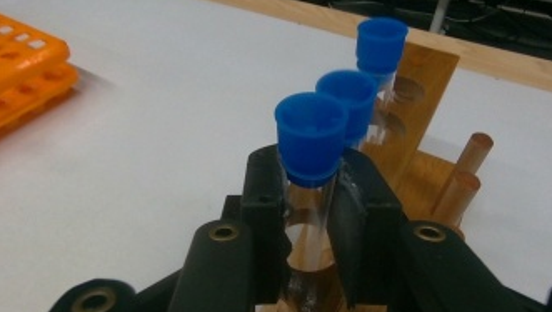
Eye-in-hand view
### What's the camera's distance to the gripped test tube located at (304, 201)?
3.1 in

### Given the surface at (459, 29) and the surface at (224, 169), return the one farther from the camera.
the surface at (459, 29)

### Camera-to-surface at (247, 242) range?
2.6 in

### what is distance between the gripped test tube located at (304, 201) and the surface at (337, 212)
0.4 in

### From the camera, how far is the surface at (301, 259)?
3.3 in

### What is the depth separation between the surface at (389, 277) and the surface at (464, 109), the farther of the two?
8.4 in

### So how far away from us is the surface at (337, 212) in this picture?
3.3 in

